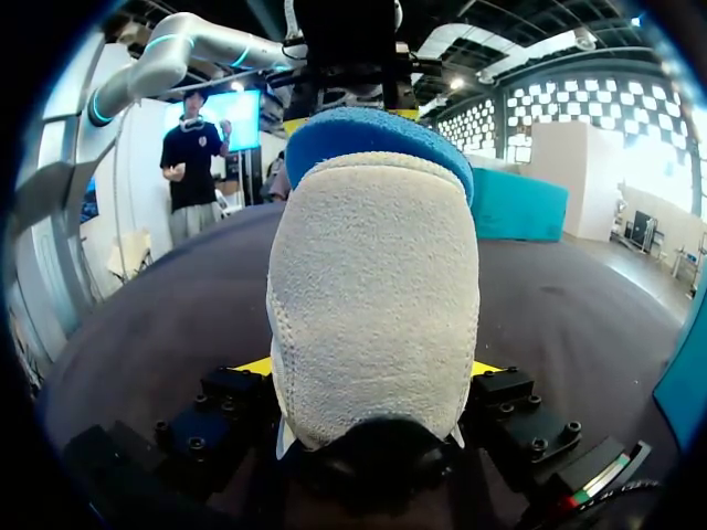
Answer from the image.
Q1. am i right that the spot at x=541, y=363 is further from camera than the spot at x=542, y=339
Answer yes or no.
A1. No

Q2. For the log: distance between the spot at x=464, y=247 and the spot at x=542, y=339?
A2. Around 0.175 m

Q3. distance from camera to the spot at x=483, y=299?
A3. Around 0.223 m

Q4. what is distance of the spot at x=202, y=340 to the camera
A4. Around 0.157 m

